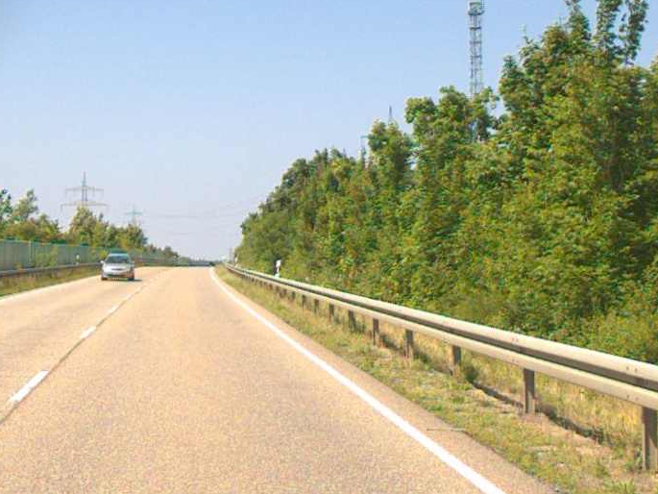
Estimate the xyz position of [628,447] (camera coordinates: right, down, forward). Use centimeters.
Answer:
(239, 153, 1265)

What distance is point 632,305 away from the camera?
951 inches

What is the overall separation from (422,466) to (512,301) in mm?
21210

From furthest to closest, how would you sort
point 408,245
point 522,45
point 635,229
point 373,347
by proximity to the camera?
1. point 408,245
2. point 522,45
3. point 635,229
4. point 373,347

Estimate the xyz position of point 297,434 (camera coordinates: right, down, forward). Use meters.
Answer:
(-0.27, 1.52, 13.23)

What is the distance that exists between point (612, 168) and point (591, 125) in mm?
936

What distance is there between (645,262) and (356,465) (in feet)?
56.3

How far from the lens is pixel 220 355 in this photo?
77.2 ft

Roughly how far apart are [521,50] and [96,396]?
23.0m

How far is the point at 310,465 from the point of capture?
1136 centimetres

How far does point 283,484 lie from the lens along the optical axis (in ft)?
34.2

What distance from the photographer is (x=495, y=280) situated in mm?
34188

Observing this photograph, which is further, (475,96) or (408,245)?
(475,96)

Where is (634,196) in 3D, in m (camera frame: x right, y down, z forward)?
(5.36, -0.85, 27.90)

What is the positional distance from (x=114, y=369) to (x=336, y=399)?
445 cm

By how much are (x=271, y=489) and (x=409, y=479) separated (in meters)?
1.18

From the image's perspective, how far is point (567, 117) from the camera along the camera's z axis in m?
32.7

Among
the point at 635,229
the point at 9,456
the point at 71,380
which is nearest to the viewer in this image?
the point at 9,456

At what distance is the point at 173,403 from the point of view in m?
15.8

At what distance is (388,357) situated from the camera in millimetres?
24124

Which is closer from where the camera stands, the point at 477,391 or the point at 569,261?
the point at 477,391

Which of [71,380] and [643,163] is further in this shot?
[643,163]

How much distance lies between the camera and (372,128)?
67.7 metres
